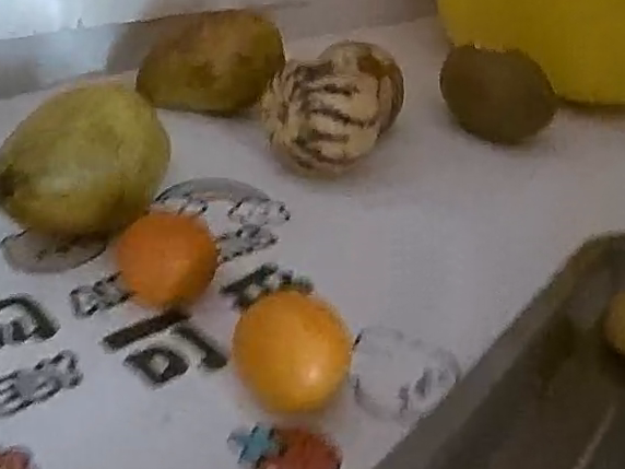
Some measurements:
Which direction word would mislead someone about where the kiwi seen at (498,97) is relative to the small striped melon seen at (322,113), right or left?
Left
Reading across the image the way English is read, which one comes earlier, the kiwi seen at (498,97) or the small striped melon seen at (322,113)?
The small striped melon
